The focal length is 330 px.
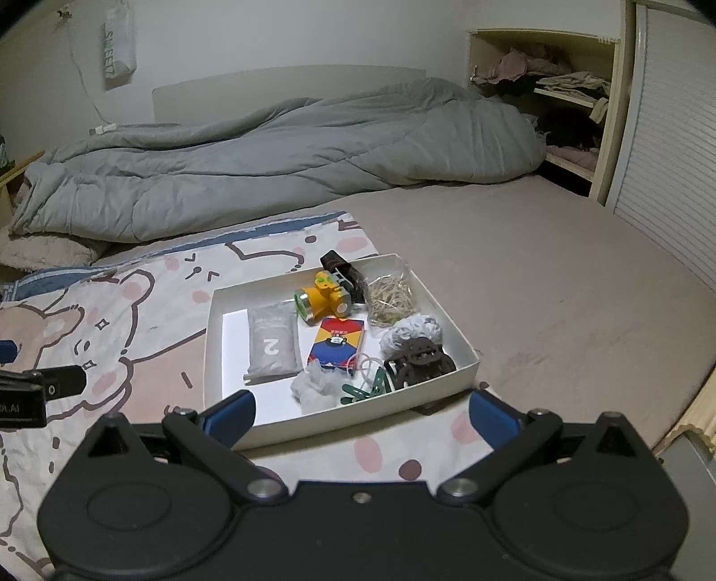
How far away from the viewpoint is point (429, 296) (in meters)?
0.475

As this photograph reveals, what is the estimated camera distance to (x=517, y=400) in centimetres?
39.7

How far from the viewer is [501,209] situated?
0.860 metres

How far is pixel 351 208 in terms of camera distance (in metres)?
0.851

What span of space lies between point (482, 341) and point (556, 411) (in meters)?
0.160

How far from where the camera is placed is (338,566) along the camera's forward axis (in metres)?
0.038

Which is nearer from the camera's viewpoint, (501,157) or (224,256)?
(224,256)

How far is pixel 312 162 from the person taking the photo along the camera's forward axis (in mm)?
840

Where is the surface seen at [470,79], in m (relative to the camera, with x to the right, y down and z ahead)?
(0.510, -1.115, 1.268)

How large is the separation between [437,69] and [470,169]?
713 mm

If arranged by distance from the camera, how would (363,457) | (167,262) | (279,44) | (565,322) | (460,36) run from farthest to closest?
(460,36) > (279,44) > (167,262) > (565,322) > (363,457)

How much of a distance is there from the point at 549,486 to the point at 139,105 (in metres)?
1.503

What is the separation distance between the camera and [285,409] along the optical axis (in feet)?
1.246

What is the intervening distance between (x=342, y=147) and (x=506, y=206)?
502mm

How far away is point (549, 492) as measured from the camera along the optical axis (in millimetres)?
49

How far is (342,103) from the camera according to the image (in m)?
1.037

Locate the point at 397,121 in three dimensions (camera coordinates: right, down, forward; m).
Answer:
(0.109, -0.647, 1.009)

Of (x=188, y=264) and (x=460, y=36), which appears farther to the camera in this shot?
(x=460, y=36)

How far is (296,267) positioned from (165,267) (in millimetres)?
278

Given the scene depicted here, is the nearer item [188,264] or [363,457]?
[363,457]

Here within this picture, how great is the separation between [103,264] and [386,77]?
128.6 cm

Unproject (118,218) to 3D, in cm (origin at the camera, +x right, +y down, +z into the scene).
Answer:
(-63.8, -23.6, 66.2)

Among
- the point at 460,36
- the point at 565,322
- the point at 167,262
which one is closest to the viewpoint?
the point at 565,322
